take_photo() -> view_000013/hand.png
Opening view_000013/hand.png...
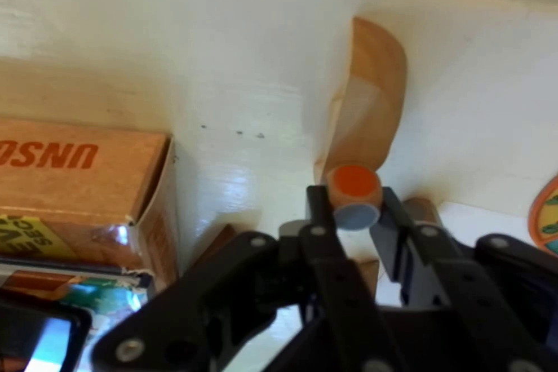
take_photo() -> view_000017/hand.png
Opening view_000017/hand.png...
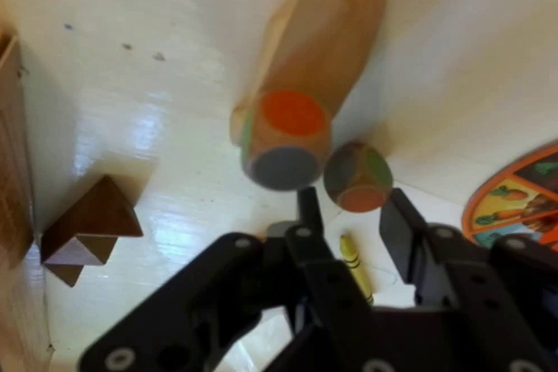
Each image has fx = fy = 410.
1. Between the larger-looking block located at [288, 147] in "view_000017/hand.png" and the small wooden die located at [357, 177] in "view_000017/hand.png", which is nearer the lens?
The larger-looking block
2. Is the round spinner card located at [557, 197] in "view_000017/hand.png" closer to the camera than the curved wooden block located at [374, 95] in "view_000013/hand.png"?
No
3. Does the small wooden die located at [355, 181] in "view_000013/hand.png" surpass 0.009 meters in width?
Yes
